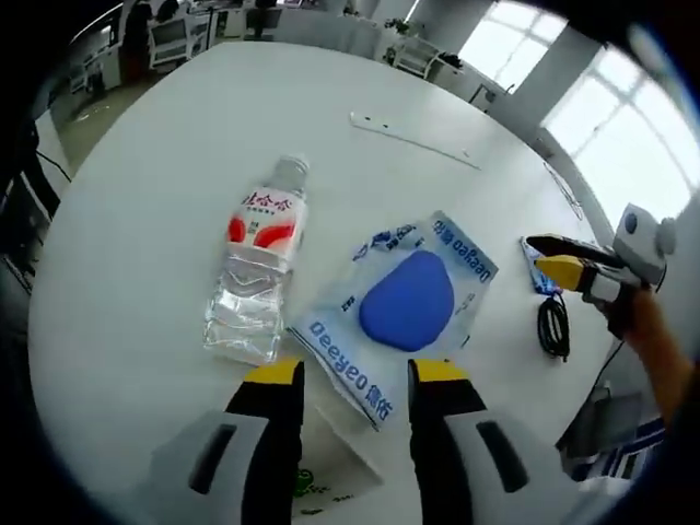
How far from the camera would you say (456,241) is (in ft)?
0.783

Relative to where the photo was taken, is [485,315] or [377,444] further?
[485,315]

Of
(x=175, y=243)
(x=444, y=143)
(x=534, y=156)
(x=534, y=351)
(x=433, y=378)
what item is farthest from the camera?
(x=534, y=156)

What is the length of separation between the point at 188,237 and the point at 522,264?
449 millimetres

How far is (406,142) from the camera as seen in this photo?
1.125 ft

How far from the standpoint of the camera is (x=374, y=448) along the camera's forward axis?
135 mm

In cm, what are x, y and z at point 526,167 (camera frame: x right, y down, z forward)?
(64.1, -34.6, 63.8)

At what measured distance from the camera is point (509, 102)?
1002mm

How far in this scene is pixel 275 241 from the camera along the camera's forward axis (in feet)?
0.426

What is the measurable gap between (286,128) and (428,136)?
10.83 inches

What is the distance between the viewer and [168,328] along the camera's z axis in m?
0.125

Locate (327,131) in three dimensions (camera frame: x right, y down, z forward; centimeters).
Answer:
(-4.0, -17.9, 28.5)

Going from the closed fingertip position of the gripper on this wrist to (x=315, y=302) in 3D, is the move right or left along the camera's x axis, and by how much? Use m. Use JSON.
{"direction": "left", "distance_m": 0.029}

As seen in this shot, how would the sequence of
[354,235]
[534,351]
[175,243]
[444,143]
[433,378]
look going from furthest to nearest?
[444,143], [534,351], [354,235], [175,243], [433,378]

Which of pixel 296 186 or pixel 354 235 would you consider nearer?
pixel 296 186

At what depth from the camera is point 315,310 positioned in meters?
0.162

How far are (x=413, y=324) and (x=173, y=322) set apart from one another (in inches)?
7.68

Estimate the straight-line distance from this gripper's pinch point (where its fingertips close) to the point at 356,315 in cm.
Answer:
4.9

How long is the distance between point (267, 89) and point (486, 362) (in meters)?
0.525

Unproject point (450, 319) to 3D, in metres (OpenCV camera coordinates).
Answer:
(0.091, 0.058, 0.205)

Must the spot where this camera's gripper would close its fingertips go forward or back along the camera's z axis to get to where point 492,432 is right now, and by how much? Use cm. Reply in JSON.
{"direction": "back", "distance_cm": 7.5}

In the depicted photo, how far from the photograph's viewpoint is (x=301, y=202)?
0.503 feet

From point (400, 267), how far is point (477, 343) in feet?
0.402

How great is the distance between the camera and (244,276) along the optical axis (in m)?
0.122

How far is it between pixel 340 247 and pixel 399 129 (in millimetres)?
283

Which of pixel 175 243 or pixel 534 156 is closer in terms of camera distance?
pixel 175 243

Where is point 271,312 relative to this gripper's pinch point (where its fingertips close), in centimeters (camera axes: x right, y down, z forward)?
(-5.1, -1.8, 1.2)
